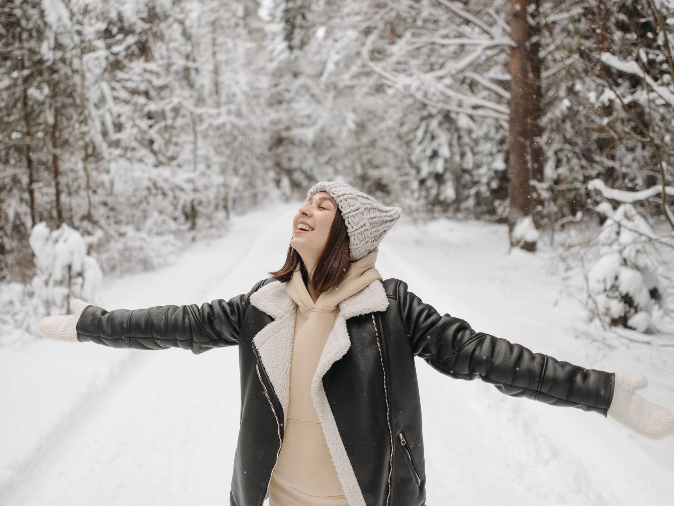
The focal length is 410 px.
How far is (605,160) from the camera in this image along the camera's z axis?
21.1 feet

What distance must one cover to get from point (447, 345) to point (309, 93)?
115 feet

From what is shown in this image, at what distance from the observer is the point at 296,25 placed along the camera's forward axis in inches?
1122

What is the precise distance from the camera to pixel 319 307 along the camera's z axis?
1.65 m

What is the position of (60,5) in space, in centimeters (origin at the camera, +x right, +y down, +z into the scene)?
(-490, -437, 720)

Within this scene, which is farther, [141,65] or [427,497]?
[141,65]

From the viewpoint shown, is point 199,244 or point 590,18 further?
point 199,244

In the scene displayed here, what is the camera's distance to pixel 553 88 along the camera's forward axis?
11037 mm

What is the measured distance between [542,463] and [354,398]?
2.32 meters

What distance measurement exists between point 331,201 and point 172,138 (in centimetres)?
1572

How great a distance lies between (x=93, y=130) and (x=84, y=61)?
1333mm

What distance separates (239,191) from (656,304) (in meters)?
27.4

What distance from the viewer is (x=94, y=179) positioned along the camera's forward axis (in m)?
10.2

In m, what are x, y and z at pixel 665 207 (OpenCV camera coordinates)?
(2.66, -0.37, 3.44)

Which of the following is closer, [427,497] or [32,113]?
[427,497]

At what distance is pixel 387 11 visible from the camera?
37.6 ft

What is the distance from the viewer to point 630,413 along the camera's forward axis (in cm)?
149

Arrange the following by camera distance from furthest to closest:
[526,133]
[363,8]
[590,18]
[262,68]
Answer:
[262,68] → [363,8] → [526,133] → [590,18]

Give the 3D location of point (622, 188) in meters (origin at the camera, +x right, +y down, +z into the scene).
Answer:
(6.32, -1.43, 9.36)

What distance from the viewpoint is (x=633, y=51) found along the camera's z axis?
3387 millimetres

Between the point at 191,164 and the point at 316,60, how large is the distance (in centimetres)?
1685

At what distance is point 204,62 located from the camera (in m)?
18.5

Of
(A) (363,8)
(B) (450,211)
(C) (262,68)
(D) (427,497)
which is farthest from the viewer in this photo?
(C) (262,68)
